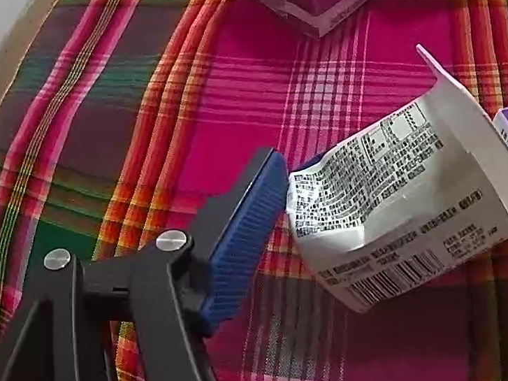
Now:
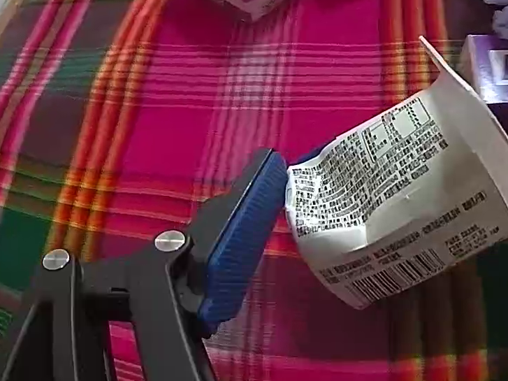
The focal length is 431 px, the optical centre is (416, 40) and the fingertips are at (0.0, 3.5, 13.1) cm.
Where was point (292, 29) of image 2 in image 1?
[360, 47]
